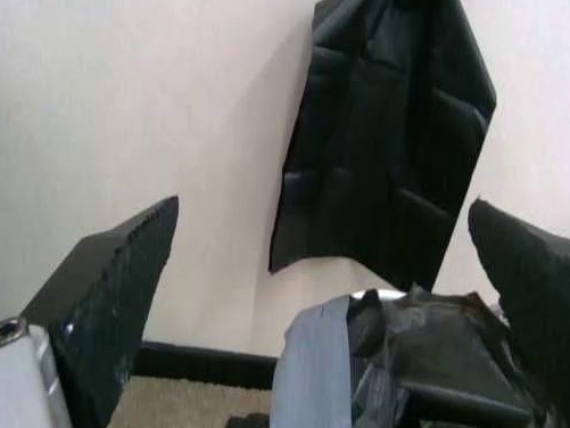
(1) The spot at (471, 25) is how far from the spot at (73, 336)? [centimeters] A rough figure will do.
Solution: 60
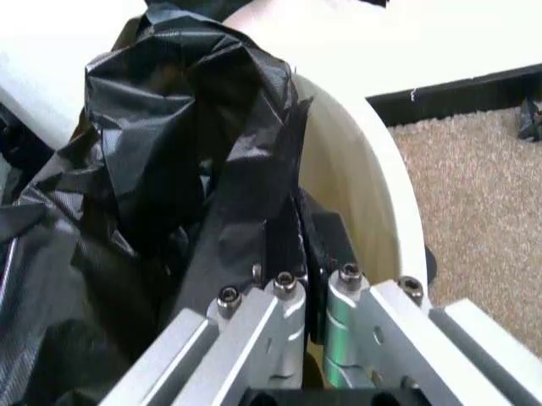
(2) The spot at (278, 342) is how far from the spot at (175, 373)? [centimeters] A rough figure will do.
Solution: 3
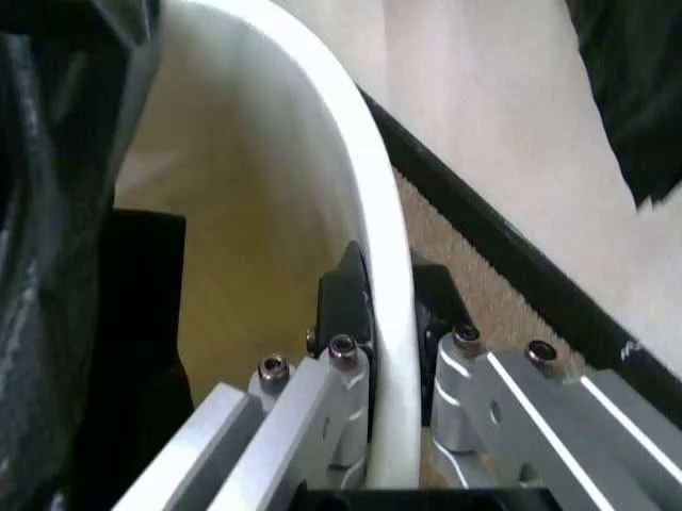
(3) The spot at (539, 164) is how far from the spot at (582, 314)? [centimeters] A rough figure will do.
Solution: 11
